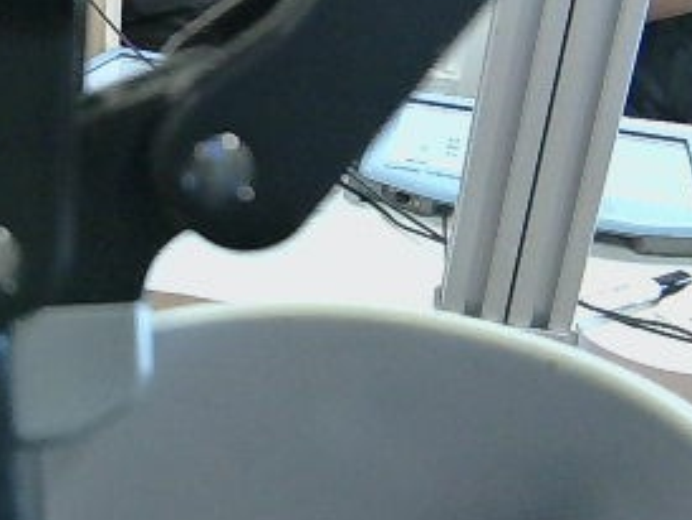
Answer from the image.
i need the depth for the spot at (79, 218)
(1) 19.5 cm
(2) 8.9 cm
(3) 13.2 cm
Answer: (2) 8.9 cm
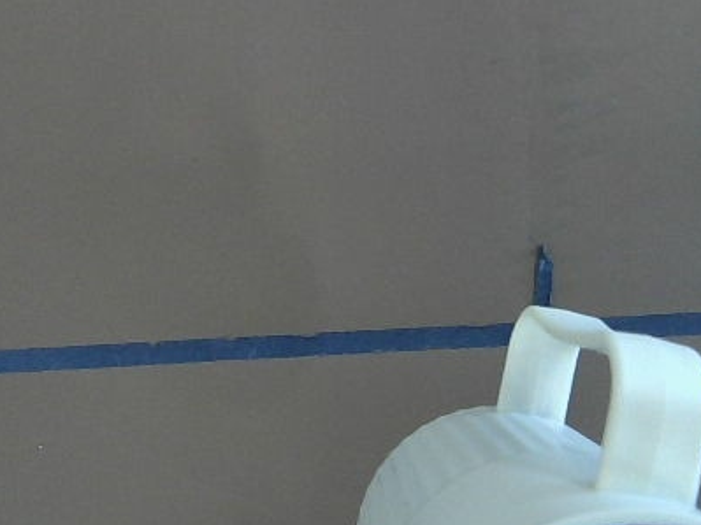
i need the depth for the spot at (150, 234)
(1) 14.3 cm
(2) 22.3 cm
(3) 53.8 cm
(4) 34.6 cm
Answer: (4) 34.6 cm
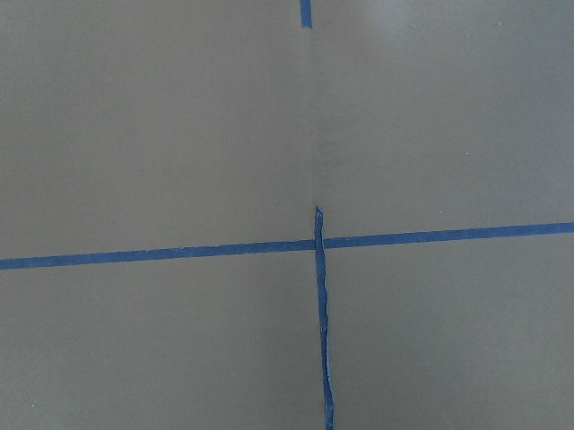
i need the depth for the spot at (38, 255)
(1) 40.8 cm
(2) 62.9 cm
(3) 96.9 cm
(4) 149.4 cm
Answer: (1) 40.8 cm
